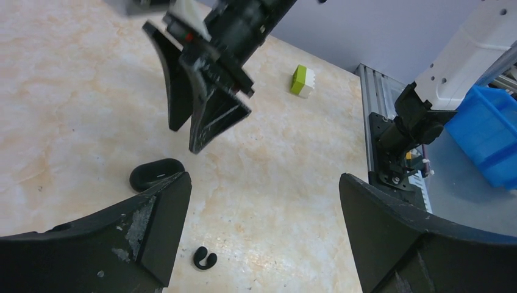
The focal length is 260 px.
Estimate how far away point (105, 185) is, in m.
0.32
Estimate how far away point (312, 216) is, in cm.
39.5
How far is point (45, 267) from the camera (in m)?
0.06
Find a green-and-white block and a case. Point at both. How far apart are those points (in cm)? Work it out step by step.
Green-and-white block: pixel (303, 80), depth ≈ 54.9 cm
Case: pixel (156, 173), depth ≈ 33.3 cm
Gap in the image plane ≈ 27.7 cm
Depth gap = 54.9 − 33.3 = 21.6 cm
Straight-line distance = √(gap in the image plane² + depth gap²) = √(27.7² + 21.6²) = 35.1 cm
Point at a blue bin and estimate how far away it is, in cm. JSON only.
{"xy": [487, 140], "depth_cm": 60.2}
